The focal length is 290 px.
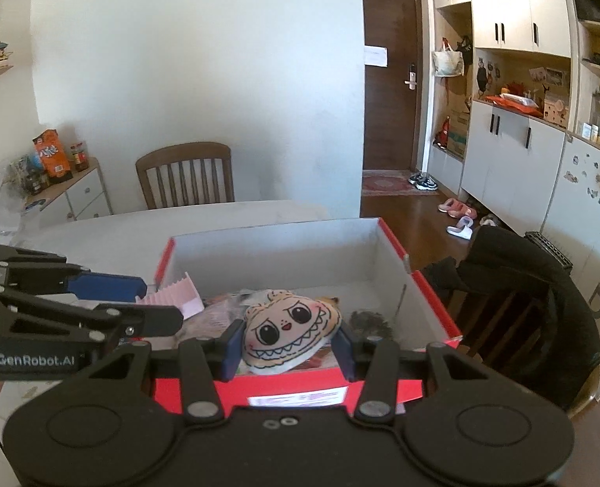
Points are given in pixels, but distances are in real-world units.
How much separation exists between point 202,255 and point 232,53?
1.038 m

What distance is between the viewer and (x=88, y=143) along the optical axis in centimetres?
109.8

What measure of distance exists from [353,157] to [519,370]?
44.52 inches

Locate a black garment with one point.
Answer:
(572, 316)

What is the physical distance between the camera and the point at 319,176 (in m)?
1.350

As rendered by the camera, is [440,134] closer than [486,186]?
No

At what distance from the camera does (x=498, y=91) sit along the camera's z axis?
5.755 feet

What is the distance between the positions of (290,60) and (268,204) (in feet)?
2.559

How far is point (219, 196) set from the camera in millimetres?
1306

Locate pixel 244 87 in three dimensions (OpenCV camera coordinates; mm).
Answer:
(-228, -664, 1097)

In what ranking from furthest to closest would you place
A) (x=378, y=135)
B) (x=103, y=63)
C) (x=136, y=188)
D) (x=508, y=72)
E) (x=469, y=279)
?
(x=378, y=135), (x=508, y=72), (x=136, y=188), (x=103, y=63), (x=469, y=279)

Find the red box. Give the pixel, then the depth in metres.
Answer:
(288, 248), 0.386 metres

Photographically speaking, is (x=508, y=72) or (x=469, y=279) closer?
(x=469, y=279)

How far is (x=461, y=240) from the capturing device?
75.36 inches

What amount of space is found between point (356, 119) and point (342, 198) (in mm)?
400

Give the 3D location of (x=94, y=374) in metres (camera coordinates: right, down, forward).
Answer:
(-0.057, 0.036, 0.060)

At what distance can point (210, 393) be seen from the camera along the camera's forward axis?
6.1 centimetres

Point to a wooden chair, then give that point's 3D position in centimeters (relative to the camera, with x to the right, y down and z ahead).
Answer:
[185, 174], at (-53.4, -32.9, 126.3)

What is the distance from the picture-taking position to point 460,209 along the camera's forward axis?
7.100ft

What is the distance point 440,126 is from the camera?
8.438 feet
